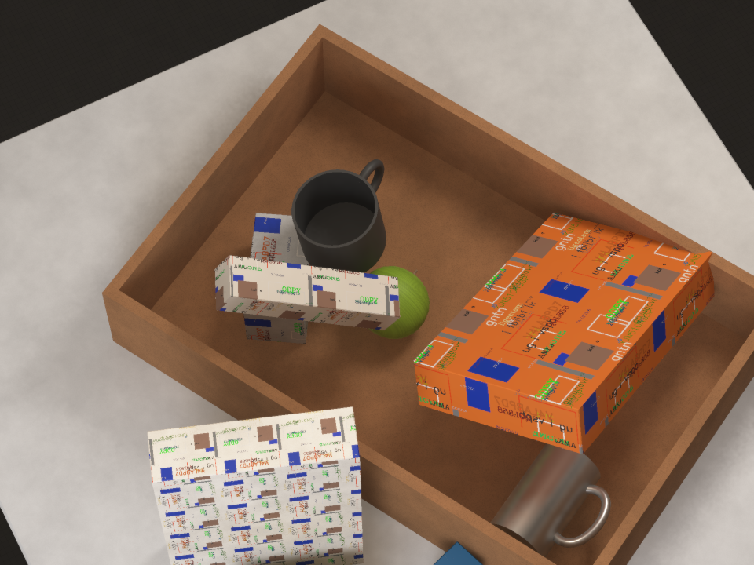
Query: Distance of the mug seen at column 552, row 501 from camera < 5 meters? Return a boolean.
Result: True
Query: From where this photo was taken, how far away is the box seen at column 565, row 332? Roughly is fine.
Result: Somewhere near 2.6 meters.
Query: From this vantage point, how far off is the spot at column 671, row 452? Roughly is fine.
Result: The depth is 2.6 meters.
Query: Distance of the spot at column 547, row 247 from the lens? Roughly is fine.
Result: About 2.8 meters.
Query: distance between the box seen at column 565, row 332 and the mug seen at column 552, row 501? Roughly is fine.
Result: roughly 0.2 meters
